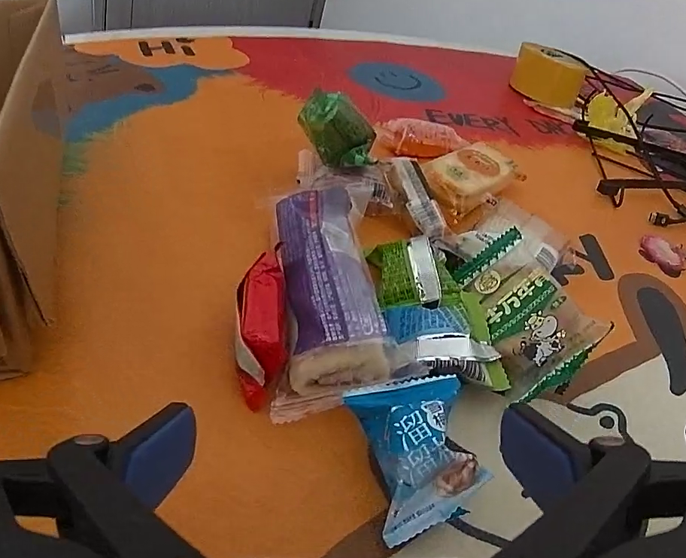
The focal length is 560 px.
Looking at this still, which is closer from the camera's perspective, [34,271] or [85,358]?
[34,271]

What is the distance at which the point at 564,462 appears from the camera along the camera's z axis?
0.345 feet

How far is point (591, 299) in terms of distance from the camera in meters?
0.324

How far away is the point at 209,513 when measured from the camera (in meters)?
0.184

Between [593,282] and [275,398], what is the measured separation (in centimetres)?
23.0

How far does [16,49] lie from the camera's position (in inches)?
10.77

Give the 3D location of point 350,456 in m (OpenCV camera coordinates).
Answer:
(0.003, 0.070, 0.215)

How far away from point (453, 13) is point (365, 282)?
127.1cm

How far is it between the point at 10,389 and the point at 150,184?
0.156 metres

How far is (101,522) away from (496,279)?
0.229 m

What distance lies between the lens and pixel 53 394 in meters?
0.203

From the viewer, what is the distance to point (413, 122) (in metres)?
0.393

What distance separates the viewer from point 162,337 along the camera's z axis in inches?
9.37

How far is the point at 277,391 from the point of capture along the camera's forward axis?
0.215 m

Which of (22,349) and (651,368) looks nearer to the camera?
(22,349)

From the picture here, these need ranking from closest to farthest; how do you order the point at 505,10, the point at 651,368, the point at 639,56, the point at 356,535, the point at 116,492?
the point at 116,492 → the point at 356,535 → the point at 651,368 → the point at 639,56 → the point at 505,10

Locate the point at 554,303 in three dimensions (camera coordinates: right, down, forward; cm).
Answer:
(9.8, 1.1, 24.6)

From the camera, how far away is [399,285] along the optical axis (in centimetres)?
26.6

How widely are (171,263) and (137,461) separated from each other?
0.583ft

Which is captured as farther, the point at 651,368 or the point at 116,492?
the point at 651,368

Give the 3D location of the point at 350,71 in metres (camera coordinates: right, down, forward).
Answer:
(0.006, -0.195, 0.503)

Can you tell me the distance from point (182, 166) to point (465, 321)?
0.656 ft

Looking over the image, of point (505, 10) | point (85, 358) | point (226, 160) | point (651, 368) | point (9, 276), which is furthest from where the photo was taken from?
point (505, 10)
